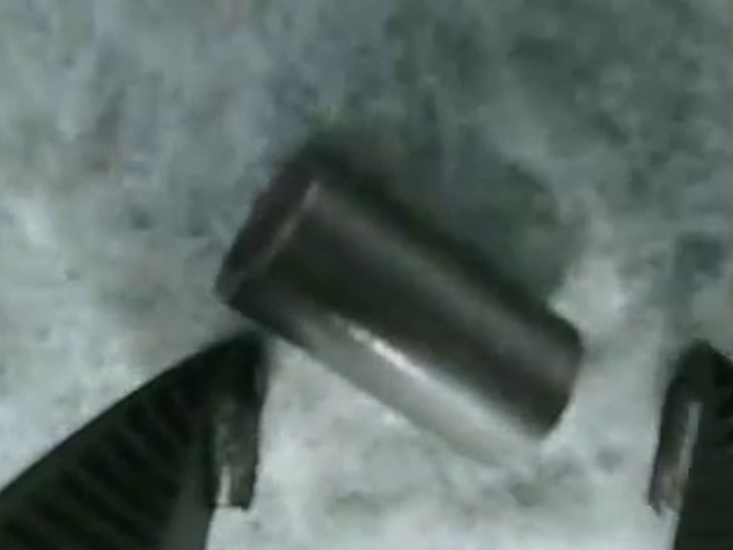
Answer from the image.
how long the sleeve in real life
(in cm) Number only.
3.8

How far away does the sleeve sit from the point where this was shot, in cm? Number only.
10.2

What gripper opening do I need for the sleeve, in cm? Number only.
1.8

